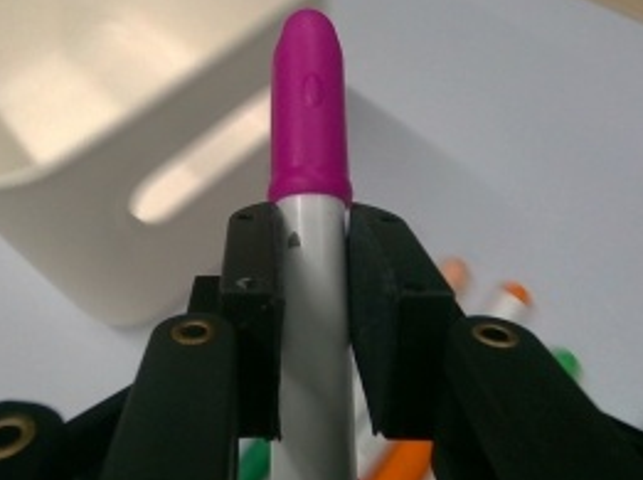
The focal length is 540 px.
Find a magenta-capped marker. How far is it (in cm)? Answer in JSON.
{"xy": [306, 131], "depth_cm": 11.5}
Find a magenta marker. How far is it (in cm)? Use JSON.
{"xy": [311, 190], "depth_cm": 10.5}
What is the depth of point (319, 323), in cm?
9.1
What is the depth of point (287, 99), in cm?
12.4
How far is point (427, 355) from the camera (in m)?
0.074
